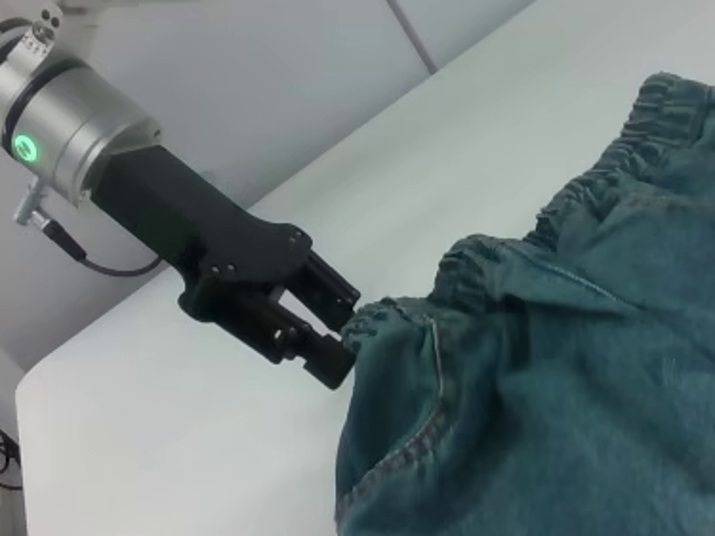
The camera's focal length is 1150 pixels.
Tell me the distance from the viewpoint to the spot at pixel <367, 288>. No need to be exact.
26 in

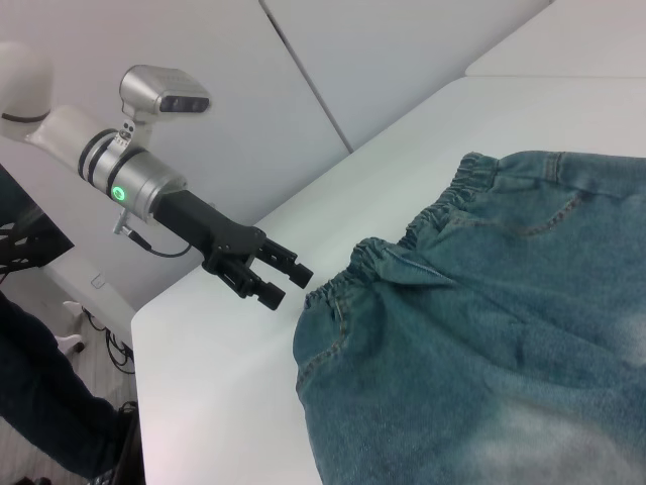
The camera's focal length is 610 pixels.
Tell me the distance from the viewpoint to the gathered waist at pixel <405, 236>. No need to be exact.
23 in

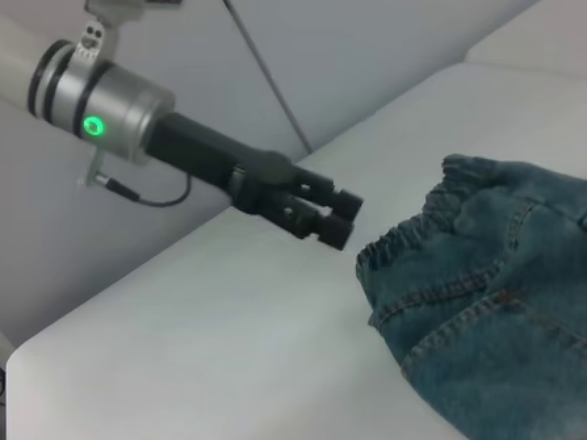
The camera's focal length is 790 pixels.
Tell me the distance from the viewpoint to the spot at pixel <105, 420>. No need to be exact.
24 in

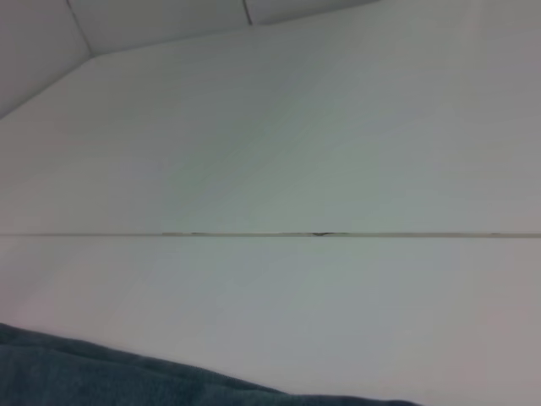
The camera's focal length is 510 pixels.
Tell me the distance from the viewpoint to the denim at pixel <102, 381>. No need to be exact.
12 in

